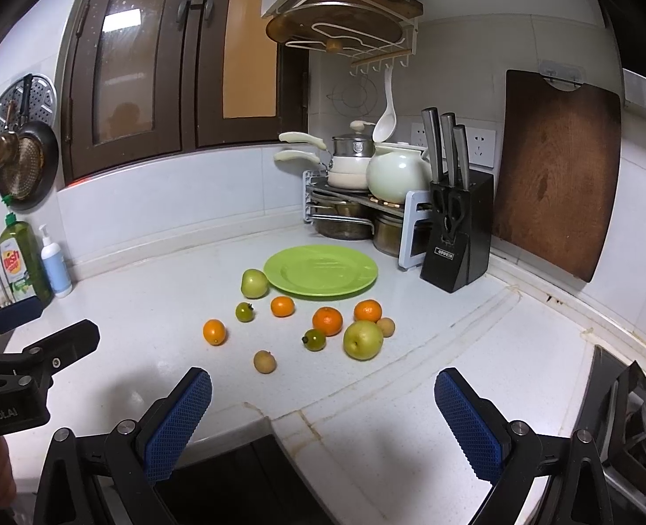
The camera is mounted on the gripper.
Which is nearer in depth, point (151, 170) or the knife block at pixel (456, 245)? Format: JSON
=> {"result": "knife block at pixel (456, 245)"}
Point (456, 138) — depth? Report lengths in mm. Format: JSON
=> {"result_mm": 345}
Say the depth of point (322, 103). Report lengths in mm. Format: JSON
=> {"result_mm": 738}
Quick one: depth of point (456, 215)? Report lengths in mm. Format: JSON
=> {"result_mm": 427}
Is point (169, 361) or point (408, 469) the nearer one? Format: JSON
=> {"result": "point (408, 469)"}
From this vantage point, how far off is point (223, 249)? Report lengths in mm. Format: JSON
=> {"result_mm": 663}
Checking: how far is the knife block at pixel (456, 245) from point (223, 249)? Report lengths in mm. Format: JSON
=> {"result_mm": 538}
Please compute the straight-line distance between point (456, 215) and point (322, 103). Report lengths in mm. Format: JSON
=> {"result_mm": 564}
